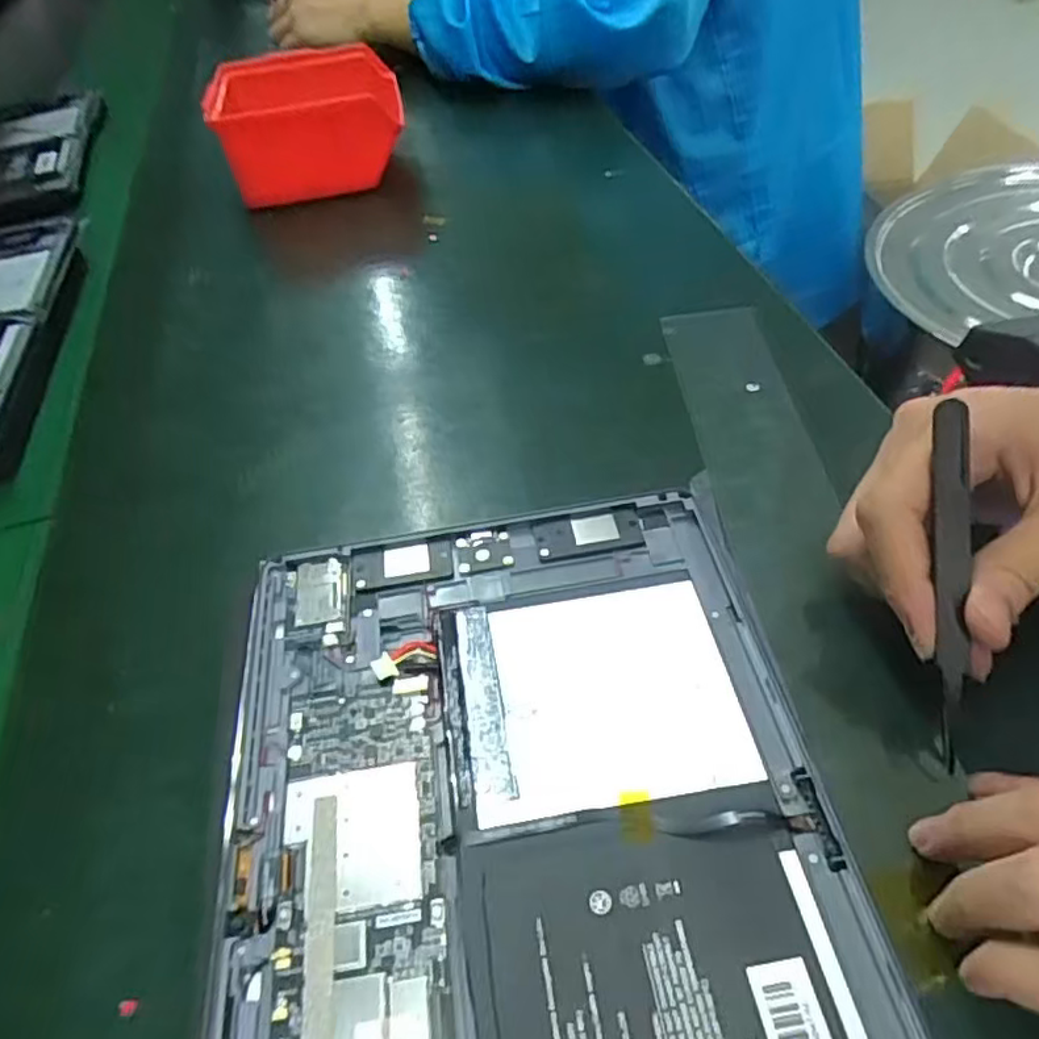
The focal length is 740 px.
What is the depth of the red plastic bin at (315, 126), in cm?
58.4
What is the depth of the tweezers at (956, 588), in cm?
22.7
